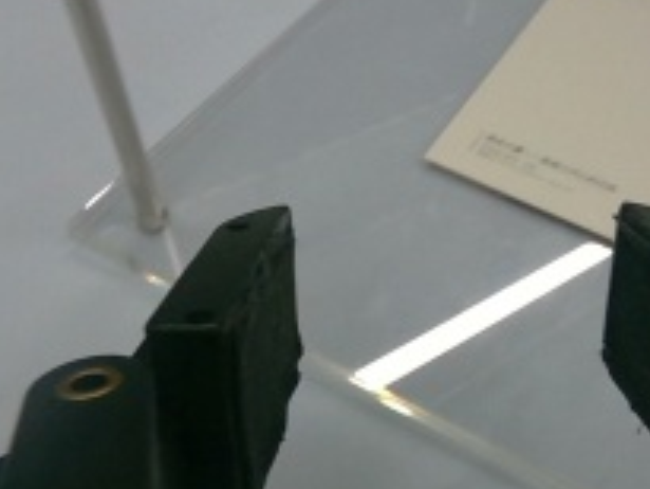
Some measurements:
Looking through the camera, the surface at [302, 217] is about 7.2 inches away.
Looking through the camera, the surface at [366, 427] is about 5.7 inches away.
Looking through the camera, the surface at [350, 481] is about 5.4 inches away.
